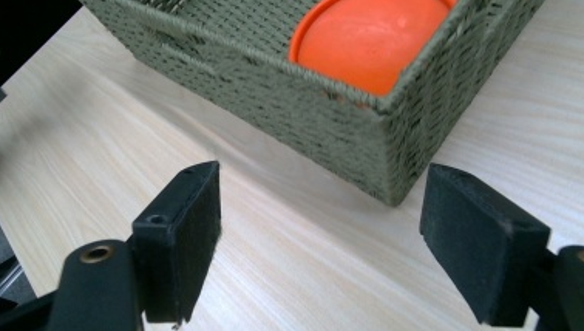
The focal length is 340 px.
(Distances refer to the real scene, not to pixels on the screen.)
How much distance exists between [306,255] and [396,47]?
0.183 meters

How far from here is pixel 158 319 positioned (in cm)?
7.2

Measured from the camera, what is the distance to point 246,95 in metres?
0.247

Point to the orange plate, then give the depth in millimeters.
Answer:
(374, 31), 289 millimeters

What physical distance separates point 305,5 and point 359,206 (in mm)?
236

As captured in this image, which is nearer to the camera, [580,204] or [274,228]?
[580,204]

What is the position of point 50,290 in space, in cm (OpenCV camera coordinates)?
(-22.9, 11.8, 31.6)

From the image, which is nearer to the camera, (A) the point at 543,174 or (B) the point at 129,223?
(A) the point at 543,174

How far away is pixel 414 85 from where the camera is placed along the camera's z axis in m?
0.150

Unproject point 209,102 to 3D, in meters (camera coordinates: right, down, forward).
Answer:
(-0.087, -0.066, 0.352)

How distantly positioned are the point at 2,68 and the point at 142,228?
2.380ft

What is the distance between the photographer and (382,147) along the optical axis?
170mm

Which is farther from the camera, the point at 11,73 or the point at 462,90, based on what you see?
the point at 11,73

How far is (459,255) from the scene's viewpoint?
8.4cm

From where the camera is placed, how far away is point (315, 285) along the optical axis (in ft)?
0.775

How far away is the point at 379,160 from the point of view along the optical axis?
0.601 feet

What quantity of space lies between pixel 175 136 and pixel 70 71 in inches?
10.29

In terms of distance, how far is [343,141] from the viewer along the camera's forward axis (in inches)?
7.83
